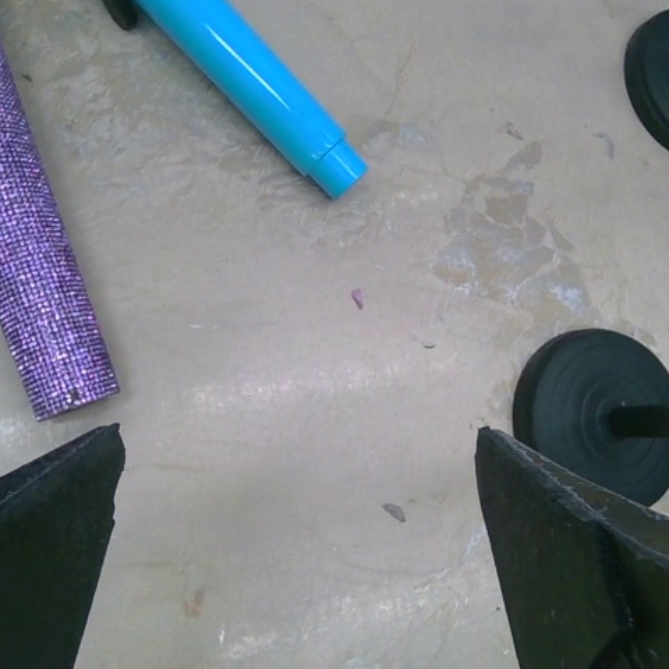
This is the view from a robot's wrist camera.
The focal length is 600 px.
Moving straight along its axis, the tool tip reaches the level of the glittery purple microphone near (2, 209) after 121 millimeters.
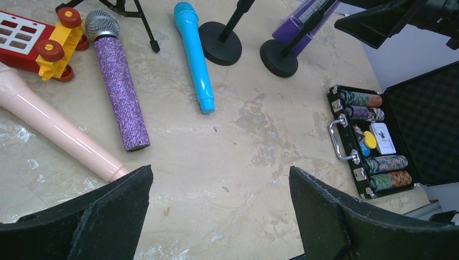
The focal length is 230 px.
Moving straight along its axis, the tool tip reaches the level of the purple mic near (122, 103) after 181 millimeters.
